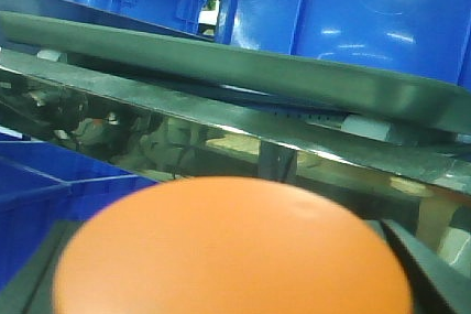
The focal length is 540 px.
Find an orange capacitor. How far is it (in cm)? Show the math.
Location: (232, 292)
Opposite edges: (53, 287), (409, 287)
Span in pixels = 409 - 53 = 356 px
Physical span ~ 5.0 cm
Depth = focal length * physical span / span in pixels = 540 * 5.0 / 356 = 7.6 cm
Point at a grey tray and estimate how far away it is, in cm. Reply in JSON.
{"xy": [237, 66], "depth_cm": 30.7}
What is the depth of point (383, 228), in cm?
11.4
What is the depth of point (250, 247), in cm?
7.8
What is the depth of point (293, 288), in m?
0.072
